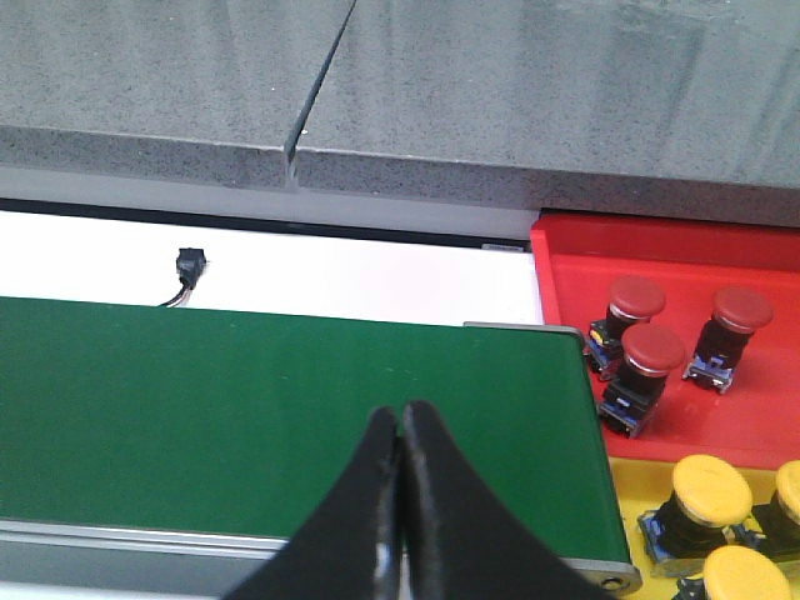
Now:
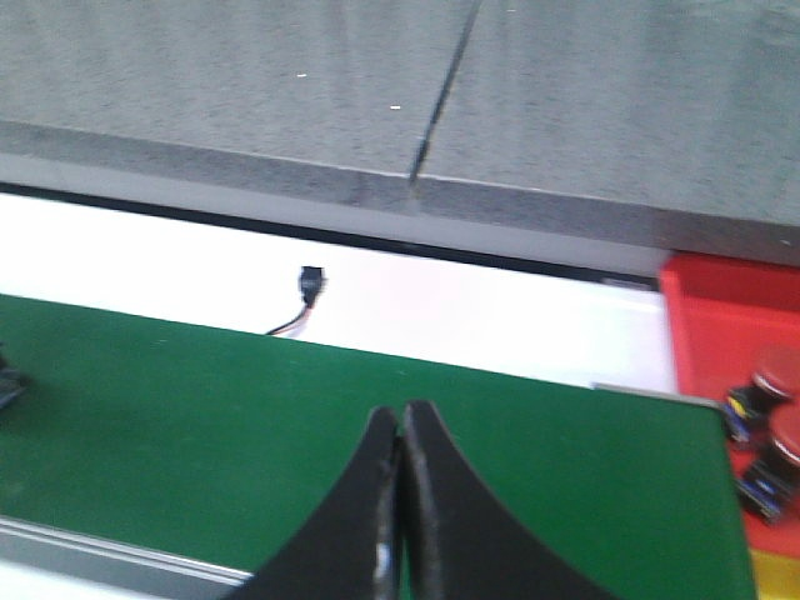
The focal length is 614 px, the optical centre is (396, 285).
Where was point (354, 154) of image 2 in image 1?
[229, 130]
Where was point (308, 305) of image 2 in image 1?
[187, 286]
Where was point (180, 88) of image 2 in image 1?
[46, 76]
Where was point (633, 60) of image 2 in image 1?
[501, 46]
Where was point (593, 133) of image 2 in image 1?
[463, 107]
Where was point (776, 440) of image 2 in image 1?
[630, 356]
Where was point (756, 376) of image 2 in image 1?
[611, 306]
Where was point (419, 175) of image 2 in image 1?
[296, 148]
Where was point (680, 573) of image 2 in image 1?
[545, 480]
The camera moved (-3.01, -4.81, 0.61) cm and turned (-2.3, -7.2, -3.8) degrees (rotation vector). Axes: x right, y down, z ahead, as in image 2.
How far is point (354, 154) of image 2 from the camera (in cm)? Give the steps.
Match in image 1: (229, 130)
Lens distortion: small
Without the rotation = (229, 130) rotated by (2.3, 7.2, 3.8) degrees = (319, 100)
Parallax in y = 100 − 154 = -54 px
Pixels from centre = 100 − 285 = -185 px
Depth = (focal length × move down − pixels from centre × move ahead) ÷ parallax = (614 × (-4.81) − (-185) × 0.61) ÷ (-54) = (-2953.34 − (-112.85)) ÷ (-54) = -2840.49 ÷ (-54) = 52.6 cm
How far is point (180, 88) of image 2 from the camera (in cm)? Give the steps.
Match in image 1: (46, 76)
Lens distortion: small
Without the rotation = (46, 76) rotated by (2.3, 7.2, 3.8) degrees = (152, 42)
Parallax in y = 42 − 88 = -46 px
Pixels from centre = 42 − 285 = -243 px
Depth = (focal length × move down − pixels from centre × move ahead) ÷ parallax = (614 × (-4.81) − (-243) × 0.61) ÷ (-46) = (-2953.34 − (-148.23)) ÷ (-46) = -2805.11 ÷ (-46) = 61.0 cm
